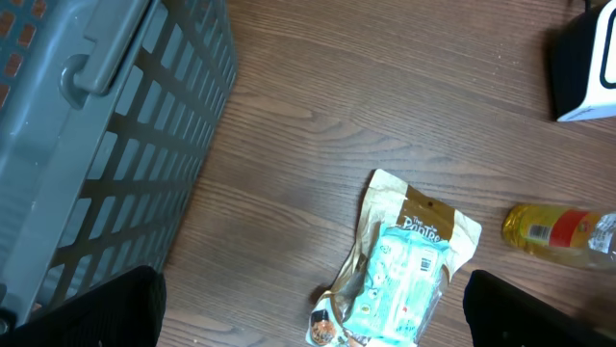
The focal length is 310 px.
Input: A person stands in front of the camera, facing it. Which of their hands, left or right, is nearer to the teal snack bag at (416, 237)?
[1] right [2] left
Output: [2]
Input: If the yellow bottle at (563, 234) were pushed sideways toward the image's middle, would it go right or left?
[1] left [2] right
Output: [1]
